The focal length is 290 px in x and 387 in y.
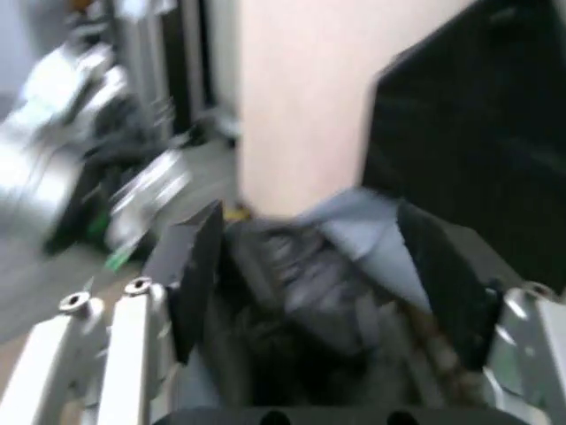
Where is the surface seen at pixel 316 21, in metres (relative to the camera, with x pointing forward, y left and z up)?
(0.565, -0.070, 0.285)

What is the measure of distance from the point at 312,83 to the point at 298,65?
0.167 feet

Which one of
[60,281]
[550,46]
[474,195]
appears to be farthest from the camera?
[60,281]

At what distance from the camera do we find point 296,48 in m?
0.622

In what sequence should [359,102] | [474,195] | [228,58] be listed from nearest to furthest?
[474,195] < [359,102] < [228,58]

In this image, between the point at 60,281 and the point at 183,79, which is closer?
the point at 60,281

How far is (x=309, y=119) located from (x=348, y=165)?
0.123 metres

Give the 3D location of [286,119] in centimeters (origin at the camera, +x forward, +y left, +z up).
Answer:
(69.8, -1.6, 17.4)

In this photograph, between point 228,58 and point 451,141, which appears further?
point 228,58

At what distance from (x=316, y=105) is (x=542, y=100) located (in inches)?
14.86

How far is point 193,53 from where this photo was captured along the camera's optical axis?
116.7 centimetres

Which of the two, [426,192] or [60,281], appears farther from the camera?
[60,281]

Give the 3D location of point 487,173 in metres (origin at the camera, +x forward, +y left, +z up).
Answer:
(0.366, -0.266, 0.040)

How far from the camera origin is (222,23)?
3.608 feet

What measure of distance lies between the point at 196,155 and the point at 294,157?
729 mm

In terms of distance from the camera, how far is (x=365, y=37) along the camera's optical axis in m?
0.490

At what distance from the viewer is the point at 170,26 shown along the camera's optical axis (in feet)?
3.576

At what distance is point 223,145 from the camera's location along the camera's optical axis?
1.371 metres

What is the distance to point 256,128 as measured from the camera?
0.810 m

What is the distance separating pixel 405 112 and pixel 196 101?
40.51 inches

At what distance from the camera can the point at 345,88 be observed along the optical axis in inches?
21.51

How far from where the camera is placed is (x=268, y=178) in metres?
0.818

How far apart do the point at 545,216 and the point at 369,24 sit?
323 millimetres
